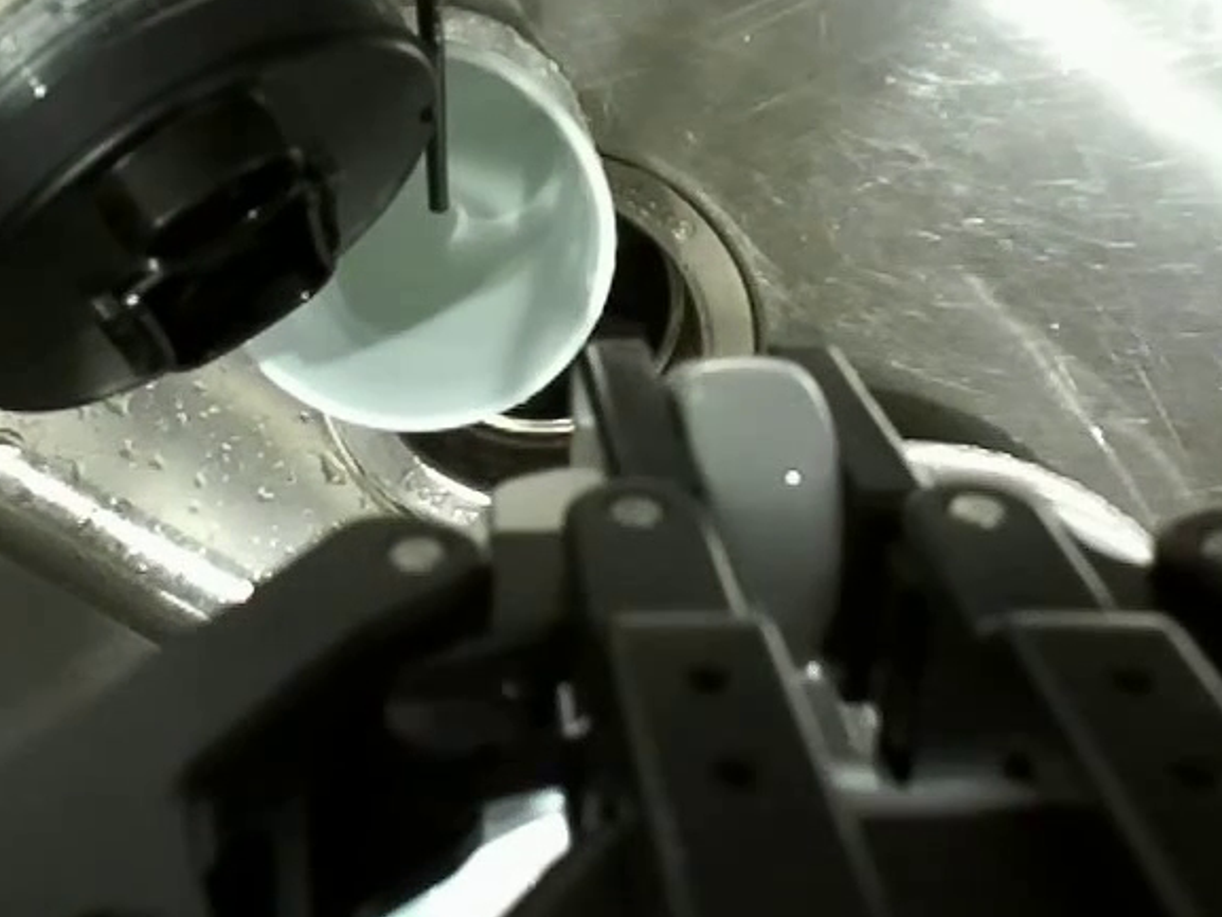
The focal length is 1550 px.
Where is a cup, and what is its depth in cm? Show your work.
Pixel: (447, 322)
Edges: (368, 426), (569, 87)
Size in pixels = sqrt((569 - 368)^2 + (426 - 87)^2) = 394 px
Real size: about 8.6 cm
Depth = focal length * real size / size in pixels = 1550 * 8.6 / 394 = 33.8 cm
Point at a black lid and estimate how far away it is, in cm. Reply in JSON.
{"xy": [138, 206], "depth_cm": 22.2}
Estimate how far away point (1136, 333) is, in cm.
38.9
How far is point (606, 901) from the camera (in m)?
0.09
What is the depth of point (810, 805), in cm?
8.5
